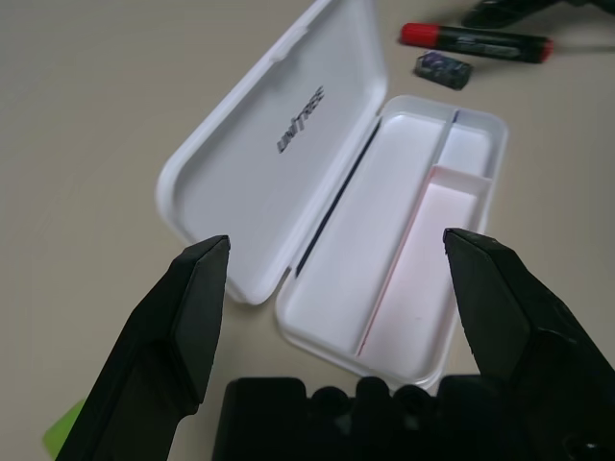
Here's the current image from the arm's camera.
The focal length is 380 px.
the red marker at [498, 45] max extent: 12 cm
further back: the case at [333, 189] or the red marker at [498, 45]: the red marker
